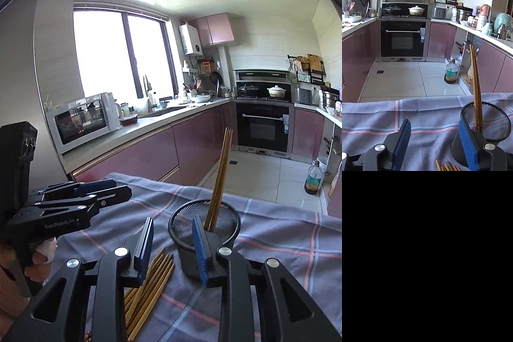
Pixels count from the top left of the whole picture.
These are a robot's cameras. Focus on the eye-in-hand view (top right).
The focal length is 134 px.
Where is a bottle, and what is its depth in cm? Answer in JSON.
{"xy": [451, 73], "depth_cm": 182.7}
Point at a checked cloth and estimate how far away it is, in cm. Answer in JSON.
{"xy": [346, 132], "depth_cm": 23.3}
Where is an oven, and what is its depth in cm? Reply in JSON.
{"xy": [403, 38], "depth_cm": 212.7}
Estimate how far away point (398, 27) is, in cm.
198.4
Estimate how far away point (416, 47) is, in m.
2.265
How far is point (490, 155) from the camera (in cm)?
7.1
